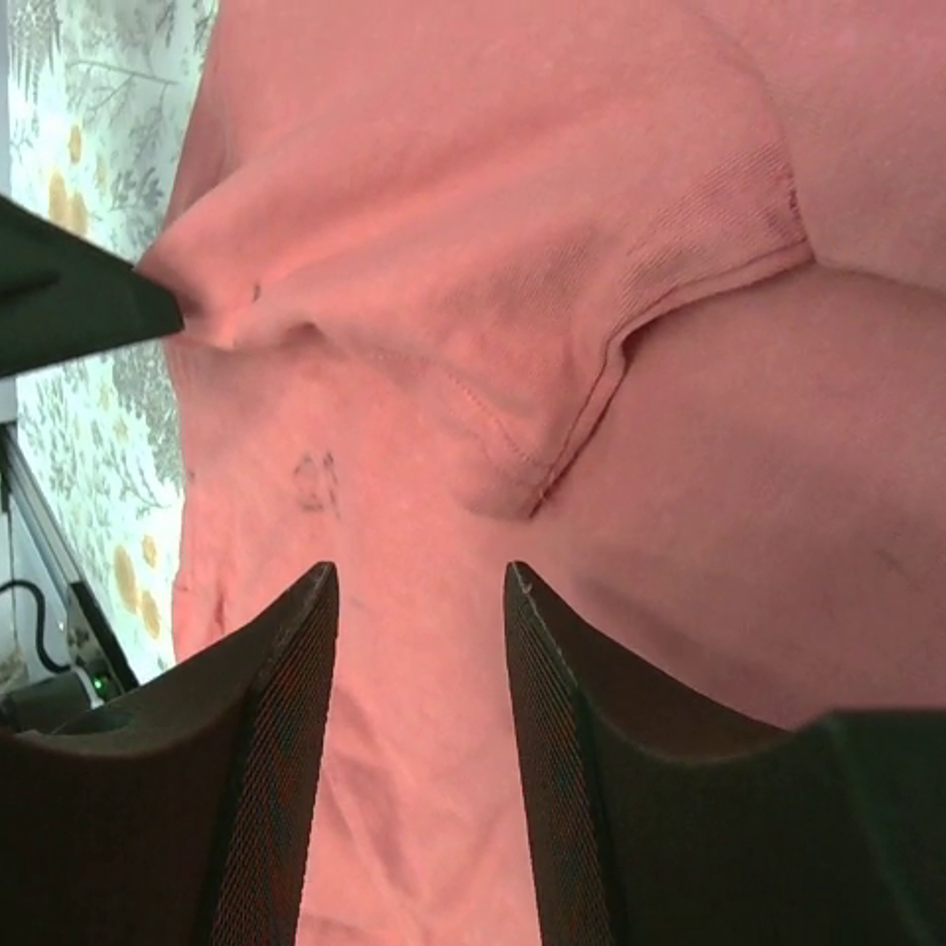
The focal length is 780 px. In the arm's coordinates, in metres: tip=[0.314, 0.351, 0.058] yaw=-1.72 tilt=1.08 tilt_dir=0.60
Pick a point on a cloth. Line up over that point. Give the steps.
Cloth: pixel (651, 300)
Going straight down, the gripper lands at: (566, 547)
Gap right in the picture ≈ 0.027 m
Gap up in the picture ≈ 0.053 m
Picture right, in the arm's axes = (cos(yaw), sin(yaw)) = (cos(-1.72), sin(-1.72)) = (-0.149, -0.989)
Picture up, in the arm's axes = (-sin(yaw), cos(yaw)) = (0.989, -0.149)
Move = gap right × picture right + gap up × picture up = 0.027 × (-0.149, -0.989) + 0.053 × (0.989, -0.149) = (0.048, -0.035) m
Goal = tip + move = (0.314, 0.351) + (0.048, -0.035) = (0.362, 0.316) m
Distance to move = √(0.048² + (-0.035)²) = 0.059 m
Already lined up (within 0.02 m)? 0.059 ≥ 0.02, so no
